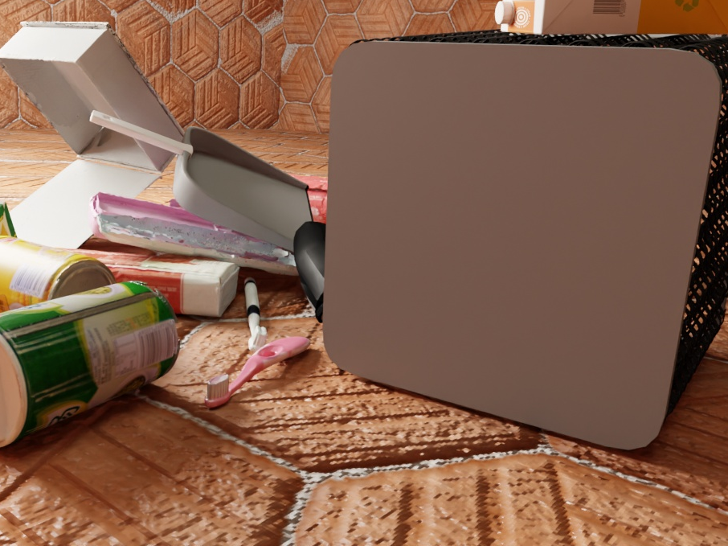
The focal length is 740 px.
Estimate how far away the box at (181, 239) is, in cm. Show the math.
Edges: (92, 218), (293, 256)
Physical size across the view ~ 20.4 cm
Size in the image = sqrt((293 - 92)**2 + (256 - 218)**2) = 205 px
Depth = focal length * physical size / size in the image = 740 * 20.4 / 205 = 73.6 cm
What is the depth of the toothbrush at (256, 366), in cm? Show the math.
Edges: (204, 404), (304, 337)
Physical size across the view ~ 8.1 cm
Size in the image = sqrt((304 - 204)**2 + (404 - 337)**2) = 120 px
Depth = focal length * physical size / size in the image = 740 * 8.1 / 120 = 50.0 cm
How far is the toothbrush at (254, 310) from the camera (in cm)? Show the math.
Edges: (251, 277), (256, 350)
Physical size across the view ~ 6.1 cm
Size in the image = sqrt((256 - 251)**2 + (350 - 277)**2) = 73 px
Depth = focal length * physical size / size in the image = 740 * 6.1 / 73 = 61.8 cm
